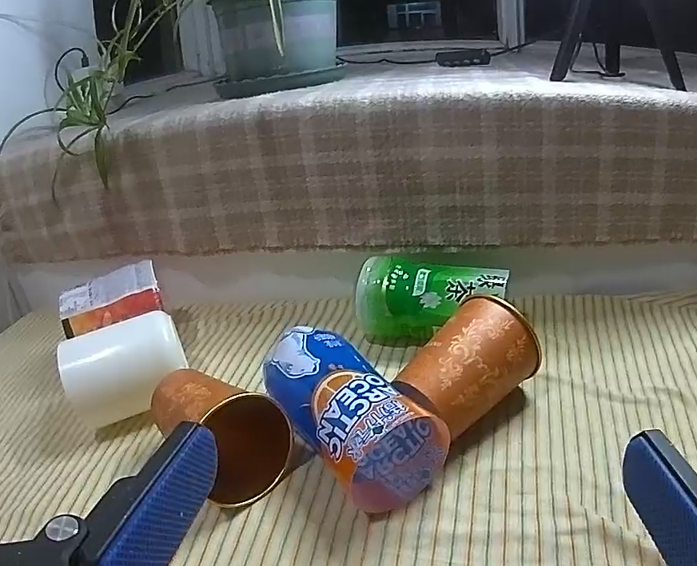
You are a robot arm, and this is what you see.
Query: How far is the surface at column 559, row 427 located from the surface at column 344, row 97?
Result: Approx. 29.6 cm.
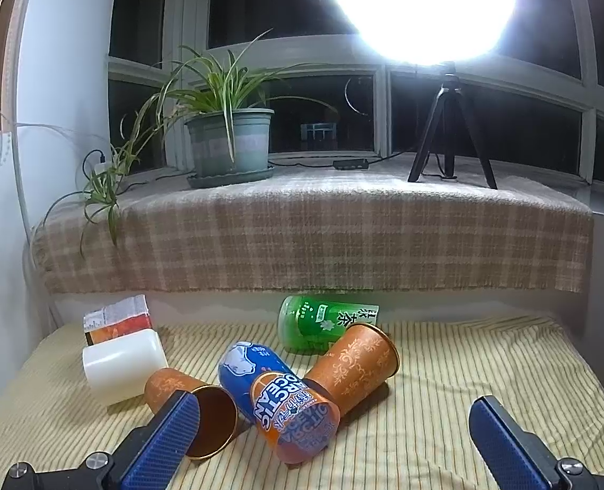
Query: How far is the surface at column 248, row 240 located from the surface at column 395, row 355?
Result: Approx. 22.9 cm.
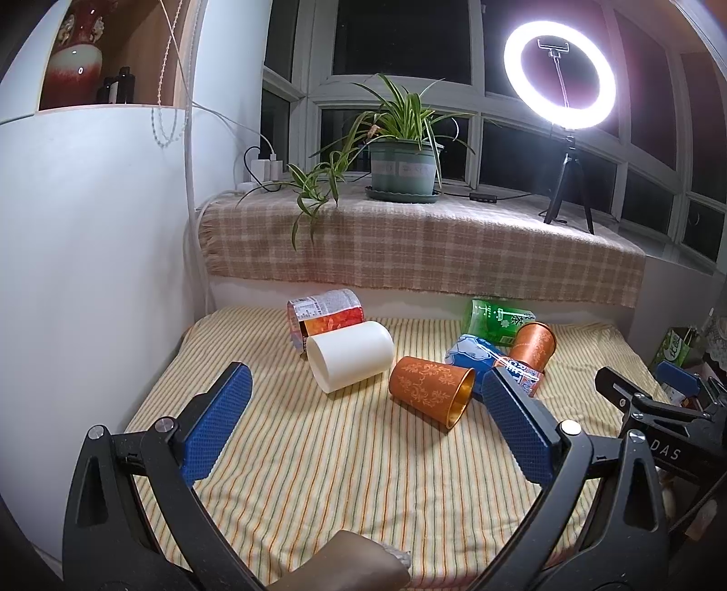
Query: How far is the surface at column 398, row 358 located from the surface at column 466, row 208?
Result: Approx. 30.4 cm.
